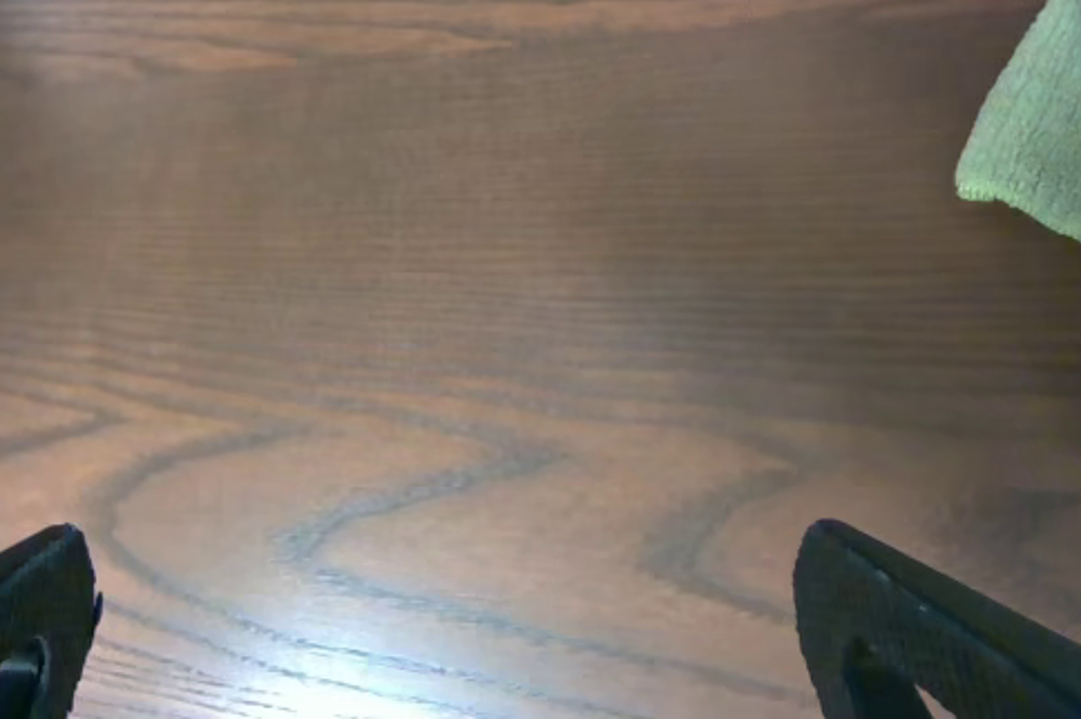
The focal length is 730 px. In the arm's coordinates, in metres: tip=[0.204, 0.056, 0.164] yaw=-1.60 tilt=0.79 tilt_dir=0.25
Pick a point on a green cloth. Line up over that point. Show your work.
Green cloth: pixel (1062, 135)
Spot straight below the gripper: (570, 568)
Error right in the picture ~ 0.171 m
Error up in the picture ~ 0.137 m
Picture right, in the arm's axes = (cos(yaw), sin(yaw)) = (cos(-1.60), sin(-1.60)) = (-0.029, -1.000)
Picture up, in the arm's axes = (-sin(yaw), cos(yaw)) = (1.000, -0.029)
Move = error right * picture right + error up * picture up = 0.171 * (-0.029, -1.000) + 0.137 * (1.000, -0.029) = (0.132, -0.175) m
New position = tip + move = (0.204, 0.056) + (0.132, -0.175) = (0.336, -0.119) m
Length of the move = sqrt(0.132**2 + (-0.175)**2) = 0.219 m
Lined up before moving (within 0.02 m)? 0.219 >= 0.02, so no
